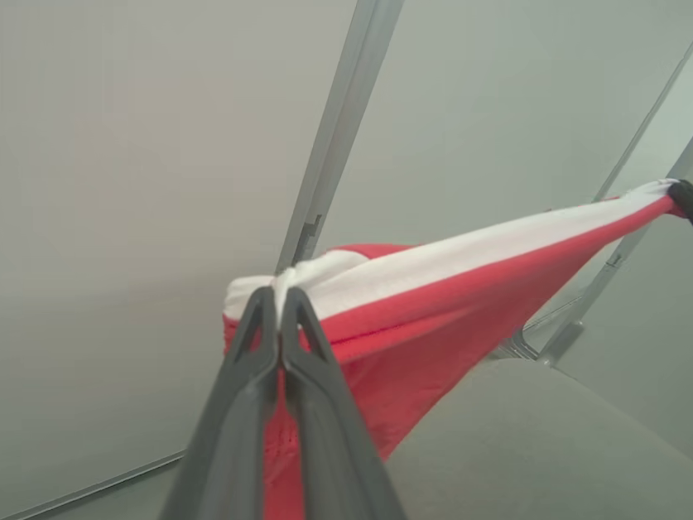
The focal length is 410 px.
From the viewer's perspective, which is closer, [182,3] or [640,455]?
[182,3]

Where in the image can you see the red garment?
[419,344]

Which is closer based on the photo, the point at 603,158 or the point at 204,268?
the point at 204,268

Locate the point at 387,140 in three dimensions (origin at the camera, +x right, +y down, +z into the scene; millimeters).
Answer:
(50, -154, 537)

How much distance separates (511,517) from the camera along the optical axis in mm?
423

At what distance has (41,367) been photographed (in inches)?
14.06

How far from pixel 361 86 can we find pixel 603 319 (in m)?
0.909

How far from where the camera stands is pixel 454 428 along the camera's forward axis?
1.692 feet

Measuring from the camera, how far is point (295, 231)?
0.529m

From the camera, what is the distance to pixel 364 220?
59.1 cm

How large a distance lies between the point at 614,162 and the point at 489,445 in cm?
86.8

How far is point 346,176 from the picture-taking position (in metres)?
0.535

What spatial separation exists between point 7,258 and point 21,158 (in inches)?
3.40

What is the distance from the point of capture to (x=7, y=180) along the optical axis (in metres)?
0.266

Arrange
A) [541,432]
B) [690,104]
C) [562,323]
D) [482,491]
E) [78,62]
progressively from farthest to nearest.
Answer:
[562,323] > [690,104] > [541,432] > [482,491] > [78,62]

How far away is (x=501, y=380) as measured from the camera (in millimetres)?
671

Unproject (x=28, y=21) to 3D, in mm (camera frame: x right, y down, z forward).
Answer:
(-207, -159, 233)

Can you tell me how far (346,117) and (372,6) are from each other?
11.7 cm
